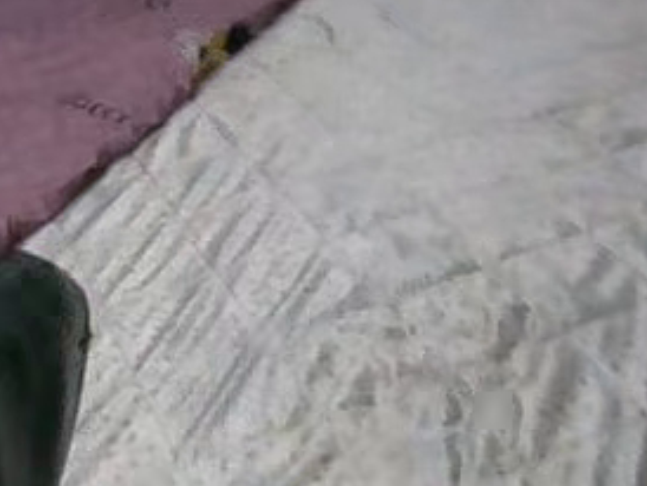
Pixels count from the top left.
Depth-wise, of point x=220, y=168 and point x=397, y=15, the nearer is point x=220, y=168.
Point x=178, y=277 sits 80 cm from the camera.
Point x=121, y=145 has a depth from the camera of 98 cm.
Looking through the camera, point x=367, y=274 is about 79 cm away.
